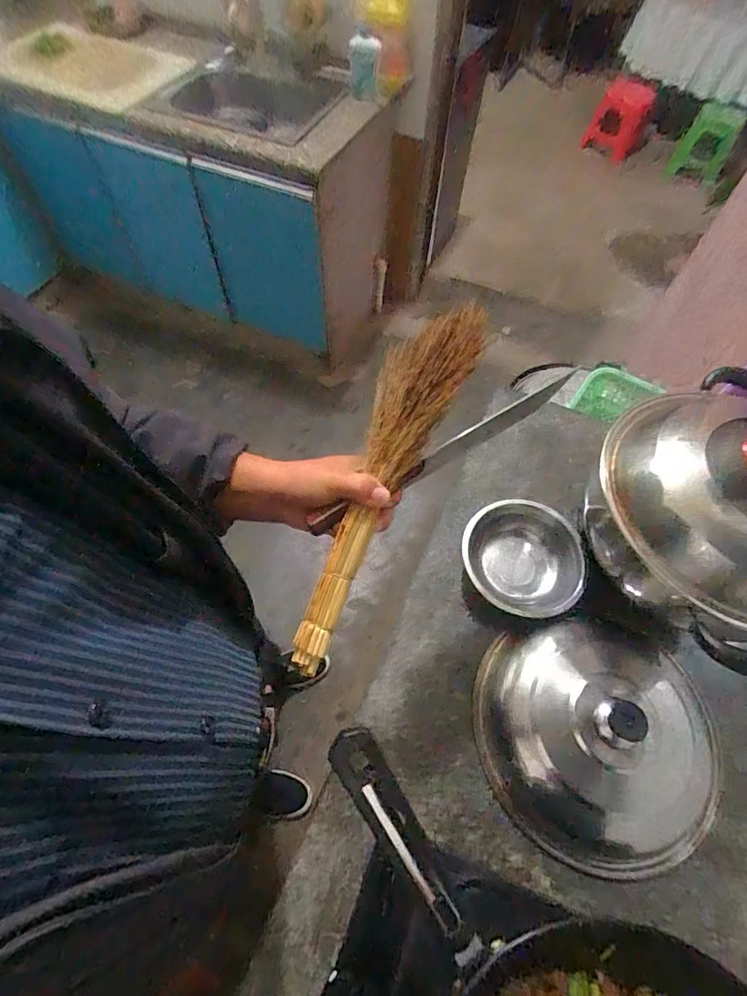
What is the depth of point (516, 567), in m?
0.678
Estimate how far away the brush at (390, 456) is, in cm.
41.4
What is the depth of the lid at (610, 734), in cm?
58.4
